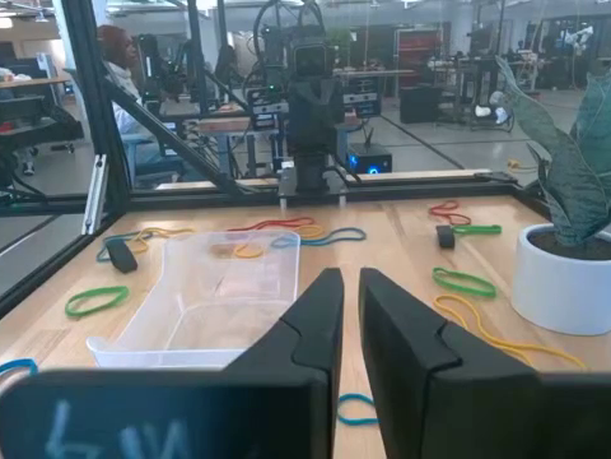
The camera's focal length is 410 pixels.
Tell me how far into the scene pixel [390, 193] sits, measured from the camera. Give it in cm. Number only. 76.0
For this photo, is pixel [340, 225] or pixel [392, 193] closer to the camera? pixel [340, 225]
How far from the camera would you say pixel [425, 100] is? Give it in cm. Number only. 360.2
What's the distance to pixel [297, 204] from the camera position? Give it in cm. Number only. 74.9
Please tell me whether pixel [199, 429] or pixel [369, 208] is farther from the camera. pixel [369, 208]
I want to know how far pixel [392, 193] is from pixel [297, 204]. Give it in cm. Number only. 17.6
